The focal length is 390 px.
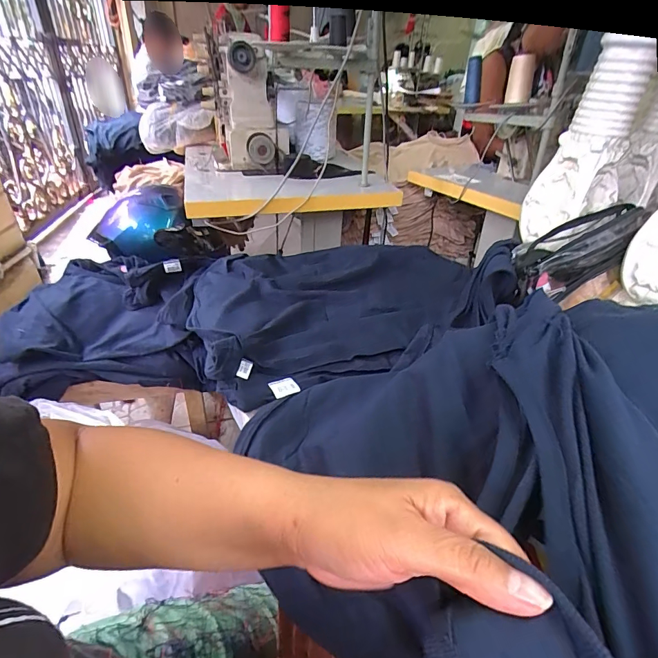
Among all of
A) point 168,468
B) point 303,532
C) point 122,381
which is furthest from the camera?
point 122,381

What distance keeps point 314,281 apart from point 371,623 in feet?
1.85

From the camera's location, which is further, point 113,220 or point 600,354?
point 113,220

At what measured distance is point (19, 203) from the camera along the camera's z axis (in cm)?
222.0

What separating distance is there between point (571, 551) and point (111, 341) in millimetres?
828

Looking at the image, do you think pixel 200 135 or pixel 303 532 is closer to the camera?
pixel 303 532

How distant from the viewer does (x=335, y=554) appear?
0.557 ft

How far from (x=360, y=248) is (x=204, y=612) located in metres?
0.70

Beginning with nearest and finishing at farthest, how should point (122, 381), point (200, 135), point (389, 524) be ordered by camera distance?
point (389, 524)
point (122, 381)
point (200, 135)

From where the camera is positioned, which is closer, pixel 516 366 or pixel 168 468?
pixel 168 468

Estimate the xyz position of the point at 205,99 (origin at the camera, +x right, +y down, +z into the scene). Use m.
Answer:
(-0.330, -0.614, 1.045)

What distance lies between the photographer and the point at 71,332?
0.77 meters

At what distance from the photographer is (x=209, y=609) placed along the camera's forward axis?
0.42m

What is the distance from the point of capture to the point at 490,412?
0.31m

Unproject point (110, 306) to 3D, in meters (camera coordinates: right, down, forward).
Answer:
(-0.478, -0.049, 0.855)

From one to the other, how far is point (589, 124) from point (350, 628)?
0.74 meters

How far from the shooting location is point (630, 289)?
1.892ft

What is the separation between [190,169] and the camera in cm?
117.9

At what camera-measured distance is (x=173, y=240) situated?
1.08 metres

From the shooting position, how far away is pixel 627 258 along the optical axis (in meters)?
0.58

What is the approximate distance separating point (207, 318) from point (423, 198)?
3.343 feet

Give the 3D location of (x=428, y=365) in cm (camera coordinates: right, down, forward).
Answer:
(9.4, 3.5, 37.1)

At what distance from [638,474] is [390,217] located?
1.20 meters
